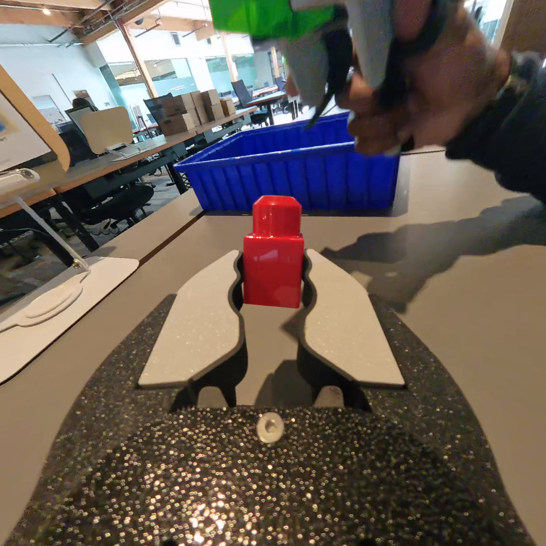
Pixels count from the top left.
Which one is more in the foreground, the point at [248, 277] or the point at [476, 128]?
point at [248, 277]
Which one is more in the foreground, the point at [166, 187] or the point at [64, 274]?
point at [64, 274]
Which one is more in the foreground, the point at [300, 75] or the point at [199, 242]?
point at [300, 75]
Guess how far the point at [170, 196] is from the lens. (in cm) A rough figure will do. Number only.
335
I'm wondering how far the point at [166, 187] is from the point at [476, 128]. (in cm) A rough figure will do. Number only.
427
